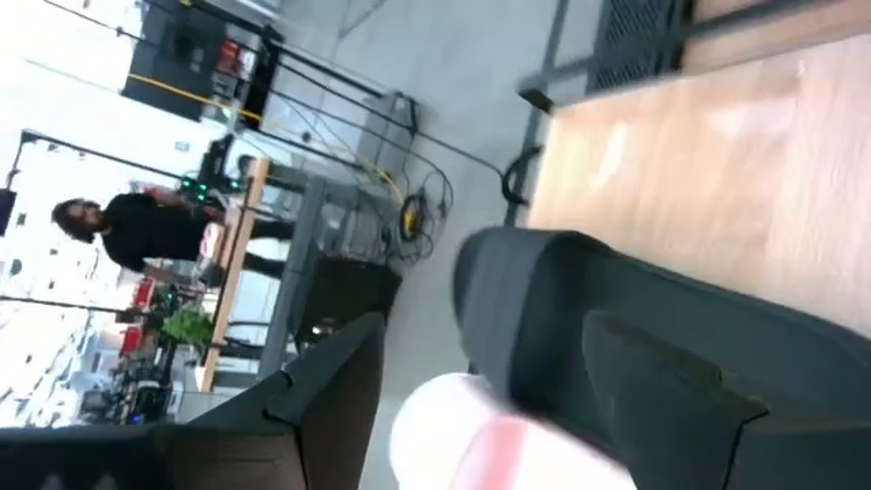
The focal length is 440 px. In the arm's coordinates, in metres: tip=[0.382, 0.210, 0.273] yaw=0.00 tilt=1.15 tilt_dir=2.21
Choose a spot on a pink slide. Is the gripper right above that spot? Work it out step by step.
Pink slide: at (462, 437)
Going straight down, the gripper lands at: (724, 384)
Gap right in the picture ≈ -0.110 m
Gap up in the picture ≈ -0.017 m
Picture right, in the arm's axes = (cos(yaw), sin(yaw)) = (cos(0.00), sin(0.00)) = (1.000, 0.000)
Picture up, in the arm's axes = (-sin(yaw), cos(yaw)) = (0.000, 1.000)
Move = gap right * picture right + gap up * picture up = -0.110 * (1.000, 0.000) + (-0.017) * (0.000, 1.000) = (-0.110, -0.017) m
Goal = tip + move = (0.382, 0.210) + (-0.110, -0.017) = (0.272, 0.193) m
Length of the move = sqrt((-0.110)^2 + (-0.017)^2) = 0.111 m
Lined up (within 0.02 m)? 0.111 >= 0.02, so no
